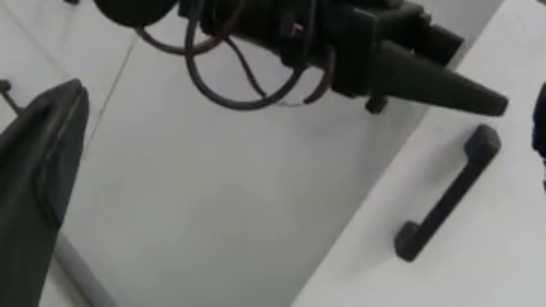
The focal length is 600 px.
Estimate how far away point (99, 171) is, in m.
0.945
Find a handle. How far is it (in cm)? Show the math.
Location: (483, 145)
Opposite edges: (398, 256), (495, 130)
Size in the image = sqrt((495 - 398)^2 + (256 - 130)^2) = 159 px
Real size: about 16.0 cm
Depth = focal length * real size / size in the image = 600 * 16.0 / 159 = 60.4 cm
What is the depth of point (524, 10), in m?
0.543
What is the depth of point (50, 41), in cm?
101.5
